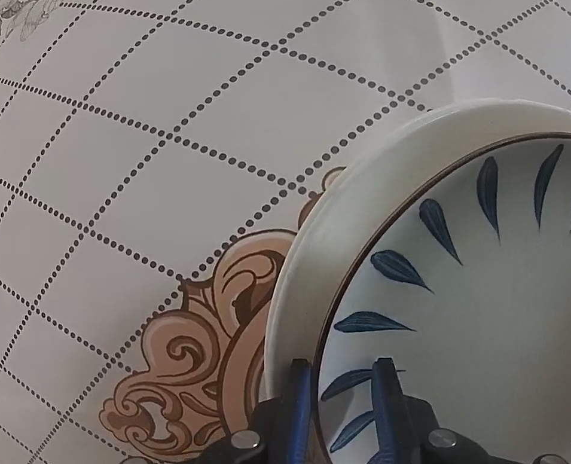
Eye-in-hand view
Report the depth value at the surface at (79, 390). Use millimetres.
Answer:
172
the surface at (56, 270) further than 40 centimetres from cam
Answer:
no
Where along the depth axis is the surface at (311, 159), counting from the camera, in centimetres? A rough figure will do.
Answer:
16
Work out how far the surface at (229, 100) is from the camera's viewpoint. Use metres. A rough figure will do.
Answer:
0.16
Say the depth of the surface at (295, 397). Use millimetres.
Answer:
94
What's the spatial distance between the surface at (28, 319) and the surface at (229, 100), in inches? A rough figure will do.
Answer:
7
